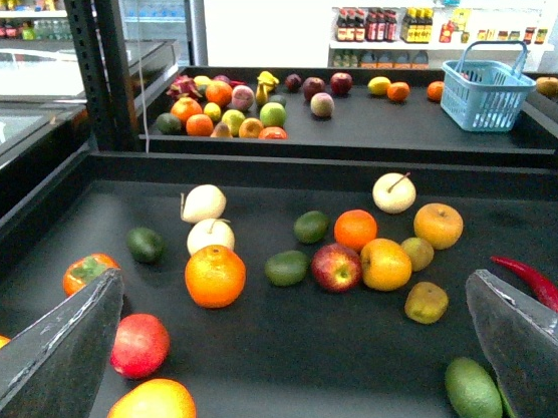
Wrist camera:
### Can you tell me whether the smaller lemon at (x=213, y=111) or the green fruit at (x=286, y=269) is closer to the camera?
the green fruit

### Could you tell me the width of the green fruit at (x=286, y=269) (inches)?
around 2.2 in

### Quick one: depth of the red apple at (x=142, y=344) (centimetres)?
around 50.1 cm

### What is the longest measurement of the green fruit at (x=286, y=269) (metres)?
around 0.079 m

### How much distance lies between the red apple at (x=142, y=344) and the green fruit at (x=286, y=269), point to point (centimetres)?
around 25.6 cm

